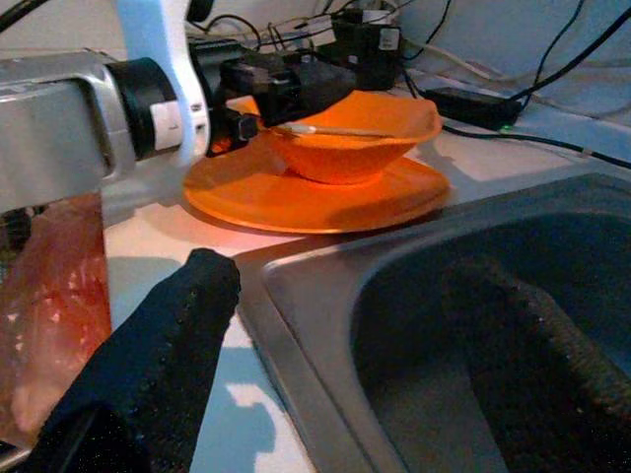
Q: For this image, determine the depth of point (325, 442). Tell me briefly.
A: 16.8cm.
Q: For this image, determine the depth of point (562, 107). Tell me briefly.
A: 51.0cm.
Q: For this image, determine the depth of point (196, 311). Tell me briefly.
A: 7.6cm.
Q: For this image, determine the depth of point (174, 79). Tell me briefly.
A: 19.9cm.
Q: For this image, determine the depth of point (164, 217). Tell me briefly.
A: 32.5cm.
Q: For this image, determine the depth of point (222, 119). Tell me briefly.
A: 23.3cm.
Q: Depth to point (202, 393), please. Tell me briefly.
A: Its depth is about 7.9cm.
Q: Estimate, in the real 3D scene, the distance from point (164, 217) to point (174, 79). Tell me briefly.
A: Looks like 15.1cm.
